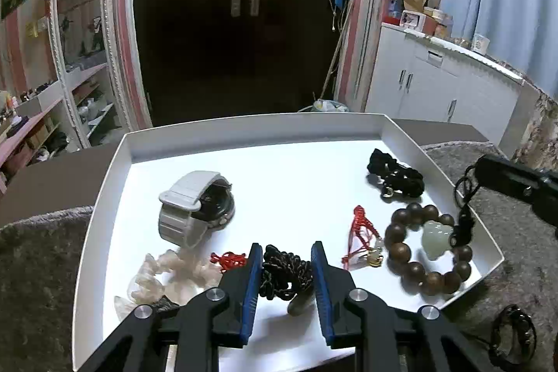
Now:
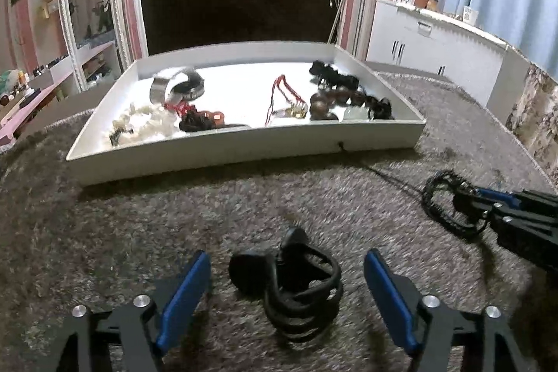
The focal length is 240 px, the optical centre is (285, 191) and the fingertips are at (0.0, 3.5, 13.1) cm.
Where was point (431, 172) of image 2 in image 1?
[496, 306]
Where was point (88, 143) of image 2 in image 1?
[89, 315]
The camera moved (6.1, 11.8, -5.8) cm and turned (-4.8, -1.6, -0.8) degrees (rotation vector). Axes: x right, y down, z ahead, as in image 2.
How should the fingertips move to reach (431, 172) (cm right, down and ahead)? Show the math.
Match in image 1: (496, 306)
Lens distortion: too large to triangulate
Estimated depth ≈ 19.7 cm
Right of the camera ≈ 13.9 cm
Down from the camera ≈ -1.8 cm
Offset = (right, down, depth) - fingertips = (13.9, -1.8, 19.7) - (0.0, 3.5, 13.1) = (13.9, -5.3, 6.6) cm
Is that point where the fingertips would close? no
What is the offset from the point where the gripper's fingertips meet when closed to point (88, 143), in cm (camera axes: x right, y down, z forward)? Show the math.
Match in image 1: (89, 315)
Lens distortion: too large to triangulate
Estimated depth ≈ 17.3 cm
Right of the camera ≈ -19.4 cm
Down from the camera ≈ -4.8 cm
Offset = (right, down, depth) - fingertips = (-19.4, -4.8, 17.3) - (0.0, 3.5, 13.1) = (-19.4, -8.3, 4.2) cm
Is that point where the fingertips would close? no
